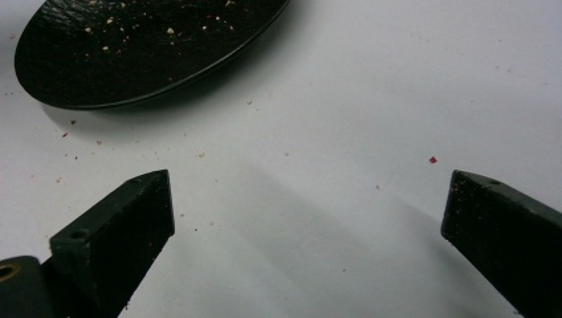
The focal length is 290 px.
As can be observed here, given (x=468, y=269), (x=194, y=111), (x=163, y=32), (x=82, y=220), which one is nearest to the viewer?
(x=82, y=220)

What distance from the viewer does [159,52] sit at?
7.29 inches

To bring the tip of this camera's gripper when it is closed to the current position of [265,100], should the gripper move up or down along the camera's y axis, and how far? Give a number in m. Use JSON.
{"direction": "up", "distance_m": 0.039}

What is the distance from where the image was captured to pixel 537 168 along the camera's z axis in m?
0.111

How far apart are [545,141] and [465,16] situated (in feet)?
0.281

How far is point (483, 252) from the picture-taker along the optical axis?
0.243ft

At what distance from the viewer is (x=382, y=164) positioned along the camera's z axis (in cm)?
12.6

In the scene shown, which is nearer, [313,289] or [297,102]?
[313,289]

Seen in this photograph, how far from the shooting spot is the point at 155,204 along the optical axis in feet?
0.258

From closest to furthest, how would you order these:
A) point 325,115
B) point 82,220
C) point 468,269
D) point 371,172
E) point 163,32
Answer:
point 82,220
point 468,269
point 371,172
point 325,115
point 163,32

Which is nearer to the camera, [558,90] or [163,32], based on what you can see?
[558,90]

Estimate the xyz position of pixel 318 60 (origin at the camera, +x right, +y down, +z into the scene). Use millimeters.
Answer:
(22, -57, 167)

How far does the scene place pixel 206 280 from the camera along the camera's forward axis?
116 mm

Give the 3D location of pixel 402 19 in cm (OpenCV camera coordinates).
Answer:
(7.3, -8.3, 17.0)

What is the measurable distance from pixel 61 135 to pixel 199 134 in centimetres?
9.6

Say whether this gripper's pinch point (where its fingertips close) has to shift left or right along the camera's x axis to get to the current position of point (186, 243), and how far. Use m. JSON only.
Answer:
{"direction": "left", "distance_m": 0.050}

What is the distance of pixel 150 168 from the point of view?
0.153 m

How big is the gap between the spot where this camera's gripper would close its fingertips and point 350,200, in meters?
0.025

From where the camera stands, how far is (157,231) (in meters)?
0.079

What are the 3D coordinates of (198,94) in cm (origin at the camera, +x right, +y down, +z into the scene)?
(-4.9, -3.9, 17.3)

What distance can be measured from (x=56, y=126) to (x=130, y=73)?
0.206 ft

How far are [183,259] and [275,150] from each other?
6.4cm

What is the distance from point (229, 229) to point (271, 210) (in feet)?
0.065

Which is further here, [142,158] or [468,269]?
[142,158]

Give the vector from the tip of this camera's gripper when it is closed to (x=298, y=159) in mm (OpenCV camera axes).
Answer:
(0, -6, 24)

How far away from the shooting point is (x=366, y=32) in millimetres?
171
